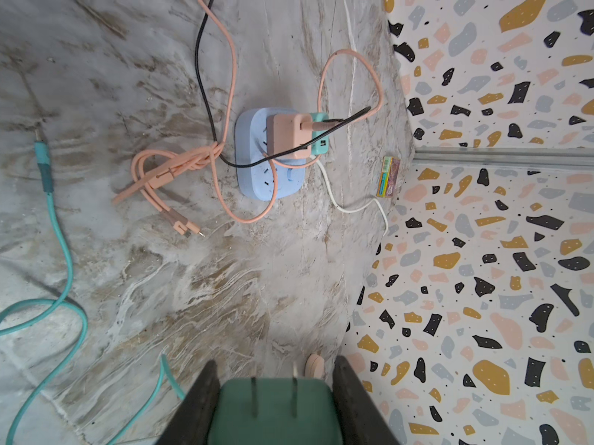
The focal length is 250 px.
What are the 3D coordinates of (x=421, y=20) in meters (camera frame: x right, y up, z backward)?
(0.229, 0.356, -0.513)

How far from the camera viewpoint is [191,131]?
0.24m

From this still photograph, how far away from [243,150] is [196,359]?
248 mm

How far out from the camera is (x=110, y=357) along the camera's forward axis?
21.7cm

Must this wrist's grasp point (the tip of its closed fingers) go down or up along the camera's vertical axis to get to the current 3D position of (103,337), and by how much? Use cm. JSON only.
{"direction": "down", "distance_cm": 4.6}

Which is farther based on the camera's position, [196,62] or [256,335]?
[256,335]

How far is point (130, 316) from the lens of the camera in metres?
0.23

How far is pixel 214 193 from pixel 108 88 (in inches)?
4.91

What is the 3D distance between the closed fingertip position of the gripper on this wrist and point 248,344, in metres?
0.31

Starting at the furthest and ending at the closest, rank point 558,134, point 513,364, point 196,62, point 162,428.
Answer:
1. point 558,134
2. point 513,364
3. point 162,428
4. point 196,62

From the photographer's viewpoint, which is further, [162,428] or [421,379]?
[421,379]

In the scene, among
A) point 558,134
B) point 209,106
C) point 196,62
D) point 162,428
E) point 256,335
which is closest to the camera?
point 196,62

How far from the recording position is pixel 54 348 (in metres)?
0.18

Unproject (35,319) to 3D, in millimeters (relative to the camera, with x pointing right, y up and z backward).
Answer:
(-202, -70, -169)

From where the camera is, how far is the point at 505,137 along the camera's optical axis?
67.8 centimetres

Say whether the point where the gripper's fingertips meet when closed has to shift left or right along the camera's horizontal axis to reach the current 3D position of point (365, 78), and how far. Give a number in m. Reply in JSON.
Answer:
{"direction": "right", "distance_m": 0.131}

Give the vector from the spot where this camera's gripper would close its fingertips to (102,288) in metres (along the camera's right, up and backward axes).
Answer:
(-0.163, -0.001, -0.110)

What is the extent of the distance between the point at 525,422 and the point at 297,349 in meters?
0.48

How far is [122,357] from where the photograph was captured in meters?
0.23

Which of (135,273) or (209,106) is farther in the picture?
(209,106)

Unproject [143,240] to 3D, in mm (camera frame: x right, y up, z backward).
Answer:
(-147, -17, -223)

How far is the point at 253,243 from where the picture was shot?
33.6 centimetres

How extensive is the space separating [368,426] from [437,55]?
67.3 cm

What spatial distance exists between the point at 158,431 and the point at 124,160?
0.29 meters

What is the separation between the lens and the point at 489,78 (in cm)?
56.4

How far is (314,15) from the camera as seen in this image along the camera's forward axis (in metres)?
0.34
